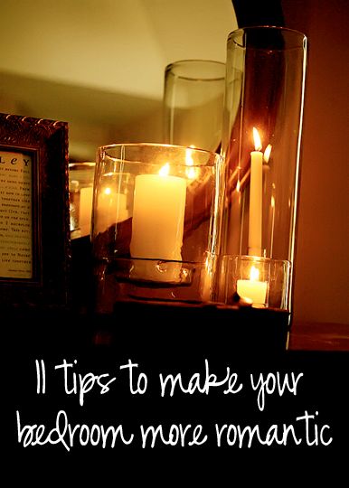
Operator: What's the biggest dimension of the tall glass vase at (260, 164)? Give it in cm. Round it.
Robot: Best guess, 36 cm.
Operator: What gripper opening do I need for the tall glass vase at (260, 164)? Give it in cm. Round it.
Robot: Around 9 cm, I'd say.
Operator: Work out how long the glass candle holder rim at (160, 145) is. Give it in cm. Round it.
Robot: around 15 cm
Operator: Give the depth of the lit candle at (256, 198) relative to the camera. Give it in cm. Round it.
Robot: 105 cm, roughly.
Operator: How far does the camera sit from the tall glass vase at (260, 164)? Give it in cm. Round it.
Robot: Somewhere near 106 cm.
